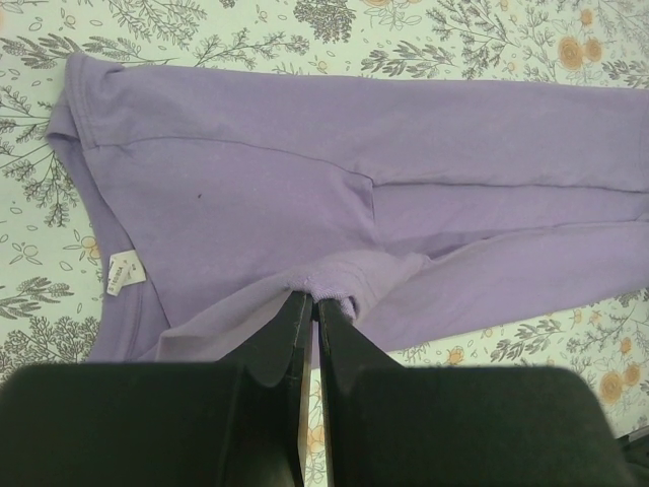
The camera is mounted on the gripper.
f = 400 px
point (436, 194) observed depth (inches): 15.3
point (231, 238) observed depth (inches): 12.7
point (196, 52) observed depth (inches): 12.4
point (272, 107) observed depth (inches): 13.1
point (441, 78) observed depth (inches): 15.7
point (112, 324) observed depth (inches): 11.4
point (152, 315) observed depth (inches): 11.8
